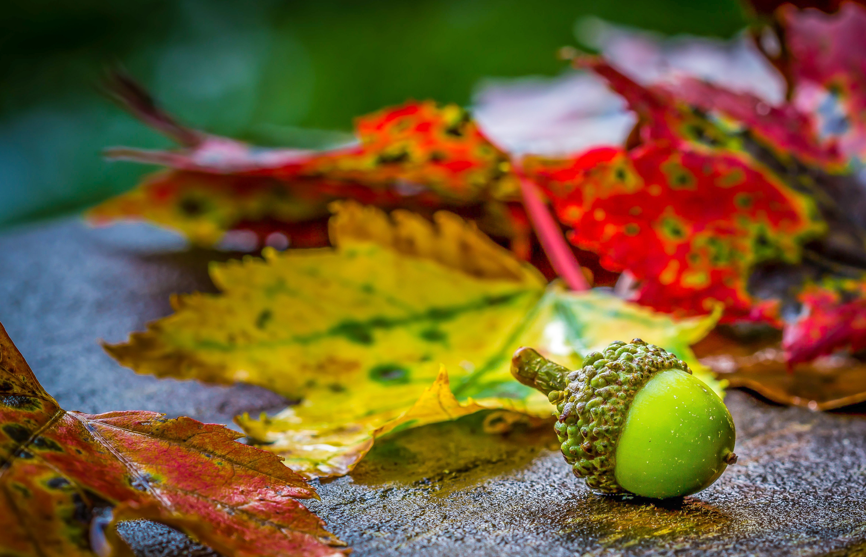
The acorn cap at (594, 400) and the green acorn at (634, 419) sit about 0.4 cm from each other.
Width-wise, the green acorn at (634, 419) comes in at 1.5 cm.
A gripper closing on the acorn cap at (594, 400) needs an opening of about 1.4 cm.
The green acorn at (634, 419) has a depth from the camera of 10.4 cm.
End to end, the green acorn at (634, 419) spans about 2.3 cm.
